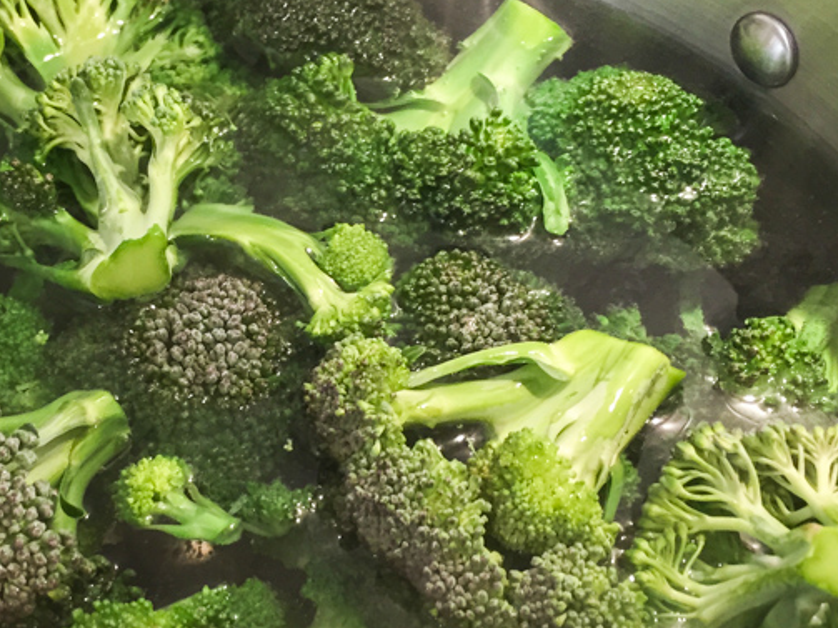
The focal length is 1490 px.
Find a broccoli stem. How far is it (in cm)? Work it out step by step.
Pixel: (483, 72)
Edges: (400, 130), (555, 24)
Apparent span = sqrt((555 - 400)^2 + (130 - 24)^2) = 188 px
True span: about 3.5 cm
Depth = focal length * true span / apparent span = 1490 * 3.5 / 188 = 27.7 cm
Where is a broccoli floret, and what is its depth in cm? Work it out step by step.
Pixel: (503, 403)
Edges: (310, 397), (667, 393)
Apparent span = sqrt((667 - 310)^2 + (397 - 393)^2) = 357 px
True span: about 5.6 cm
Depth = focal length * true span / apparent span = 1490 * 5.6 / 357 = 23.4 cm
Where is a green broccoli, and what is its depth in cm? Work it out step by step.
Pixel: (420, 135)
Edges: (240, 145), (523, 132)
Apparent span = sqrt((523 - 240)^2 + (145 - 132)^2) = 283 px
True span: about 5.0 cm
Depth = focal length * true span / apparent span = 1490 * 5.0 / 283 = 26.3 cm
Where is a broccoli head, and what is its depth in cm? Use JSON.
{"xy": [790, 575], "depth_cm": 21.5}
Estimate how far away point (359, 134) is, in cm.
26.4
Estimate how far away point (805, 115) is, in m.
0.28
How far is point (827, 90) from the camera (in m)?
0.28
